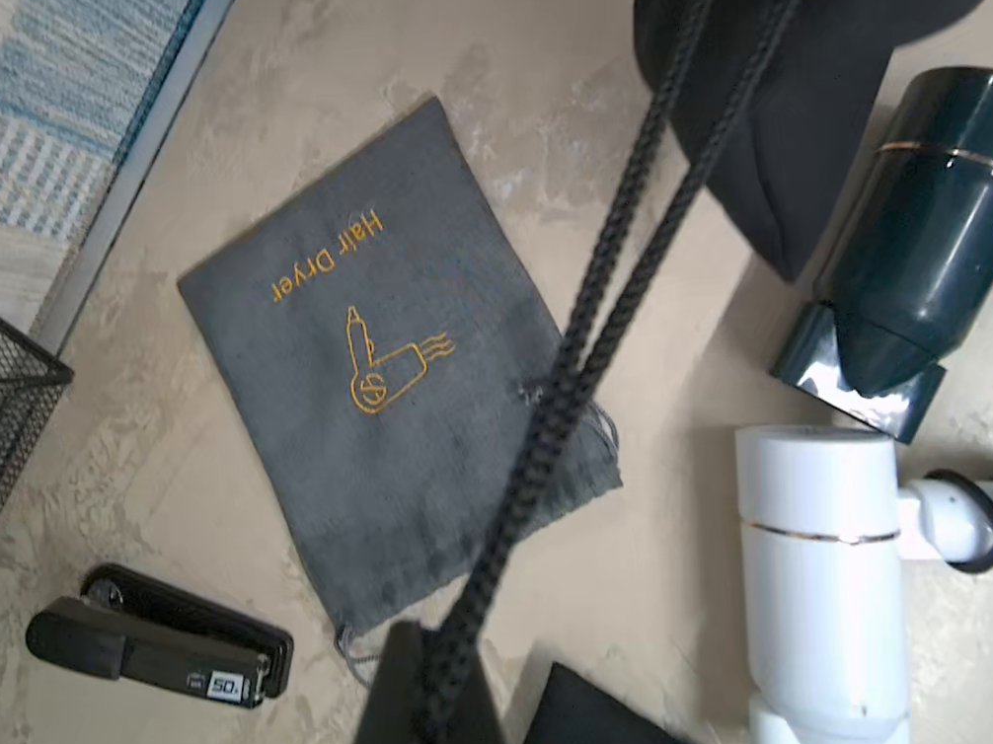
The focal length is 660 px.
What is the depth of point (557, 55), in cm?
41.3
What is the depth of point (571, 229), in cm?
39.9
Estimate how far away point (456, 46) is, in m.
0.43
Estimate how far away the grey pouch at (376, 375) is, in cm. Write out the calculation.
Physical size ~ 20.0 cm
Edge pixels: (253, 440), (537, 292)
Apparent size = sqrt((537 - 253)**2 + (440 - 292)**2) = 320 px
Distance from the camera = focal length * physical size / apparent size = 660 * 20.0 / 320 = 41.2 cm
